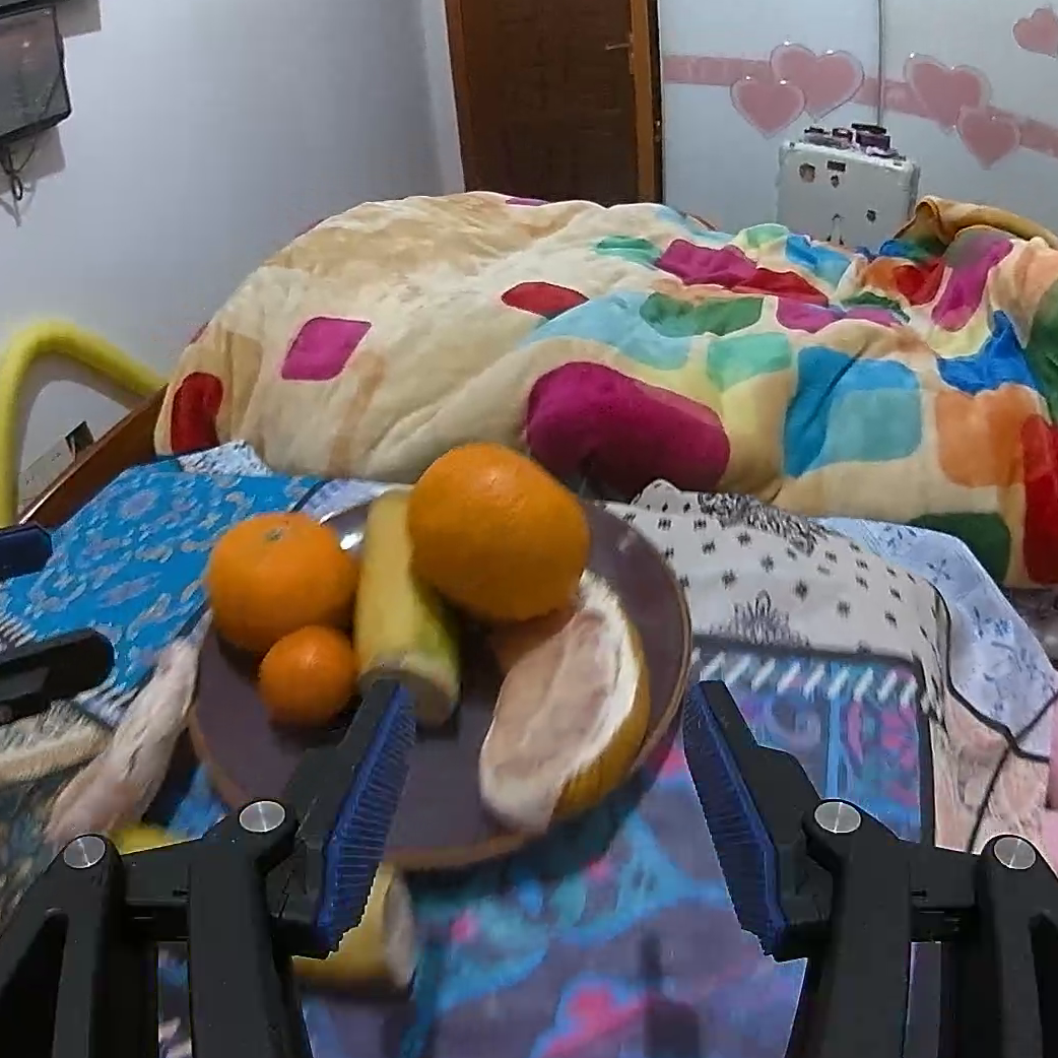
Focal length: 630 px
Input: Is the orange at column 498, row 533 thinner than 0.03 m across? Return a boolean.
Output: false
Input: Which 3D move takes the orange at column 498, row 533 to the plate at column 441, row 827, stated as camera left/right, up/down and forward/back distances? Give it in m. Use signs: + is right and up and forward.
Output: -0.016, -0.088, -0.026
